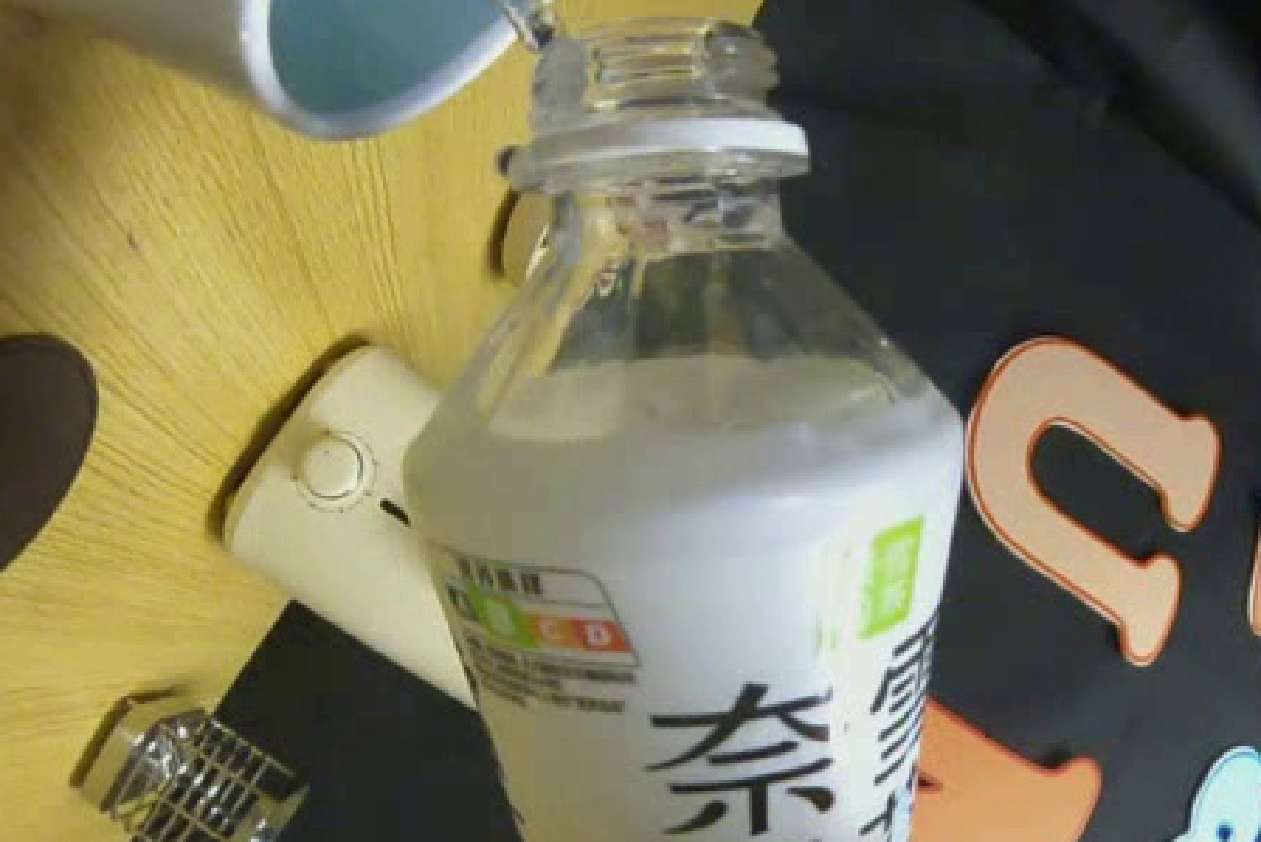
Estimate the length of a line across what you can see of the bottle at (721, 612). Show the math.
True span ≈ 4.7 cm
Edges: (435, 589), (929, 629)
Apparent span = sqrt((929 - 435)^2 + (629 - 589)^2) = 496 px
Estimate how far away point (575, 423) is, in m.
0.076
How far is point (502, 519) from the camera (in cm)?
7.5
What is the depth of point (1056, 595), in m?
0.774
